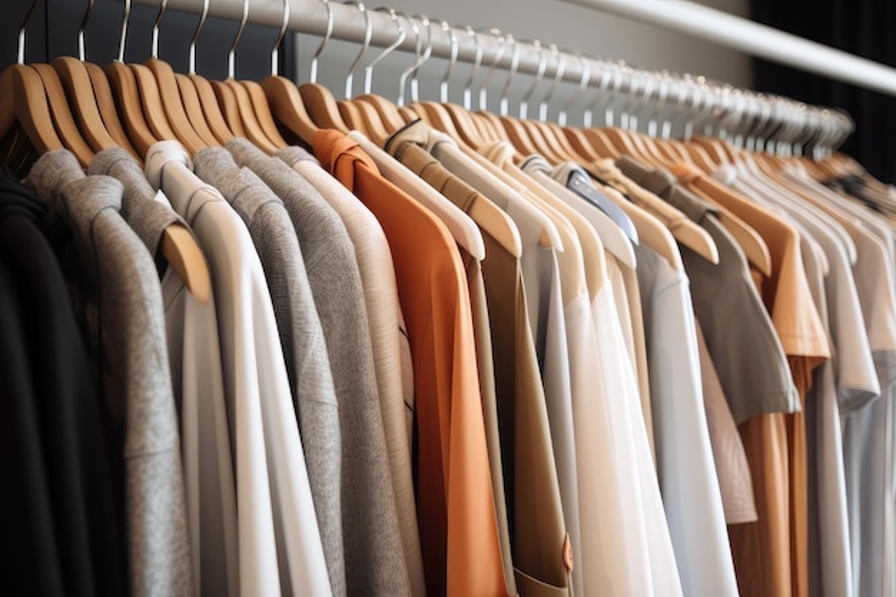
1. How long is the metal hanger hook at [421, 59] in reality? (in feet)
0.3 ft
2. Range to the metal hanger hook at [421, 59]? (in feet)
5.5 ft
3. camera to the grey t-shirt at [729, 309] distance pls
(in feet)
5.3 ft
